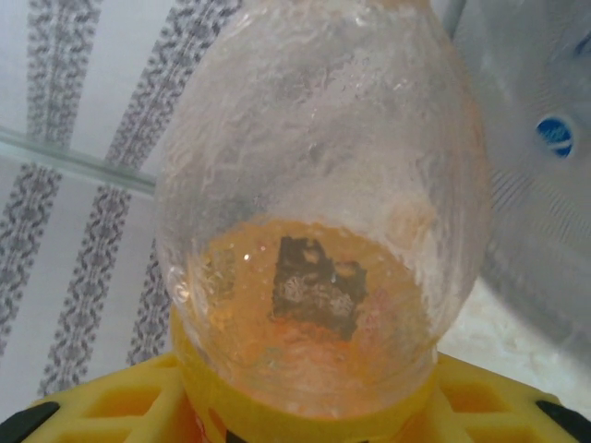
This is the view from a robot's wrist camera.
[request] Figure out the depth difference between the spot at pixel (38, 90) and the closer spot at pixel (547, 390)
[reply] 22.9 centimetres
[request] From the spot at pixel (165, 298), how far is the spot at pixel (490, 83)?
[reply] 76.0 centimetres
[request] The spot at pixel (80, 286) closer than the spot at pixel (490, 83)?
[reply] no
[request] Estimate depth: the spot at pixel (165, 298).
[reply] 79.2 centimetres
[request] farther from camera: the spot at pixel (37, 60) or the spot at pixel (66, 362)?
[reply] the spot at pixel (66, 362)
